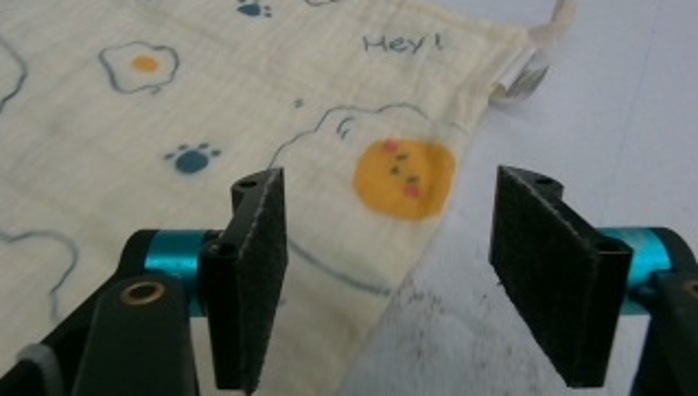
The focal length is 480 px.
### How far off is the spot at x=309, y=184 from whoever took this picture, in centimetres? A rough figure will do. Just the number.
16

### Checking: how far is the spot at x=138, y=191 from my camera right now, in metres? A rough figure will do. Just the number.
0.15

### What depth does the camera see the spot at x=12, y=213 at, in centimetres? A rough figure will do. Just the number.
14

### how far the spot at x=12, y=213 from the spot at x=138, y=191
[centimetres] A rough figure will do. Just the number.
4

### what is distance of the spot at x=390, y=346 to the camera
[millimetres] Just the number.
128

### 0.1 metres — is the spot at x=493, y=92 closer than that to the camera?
no

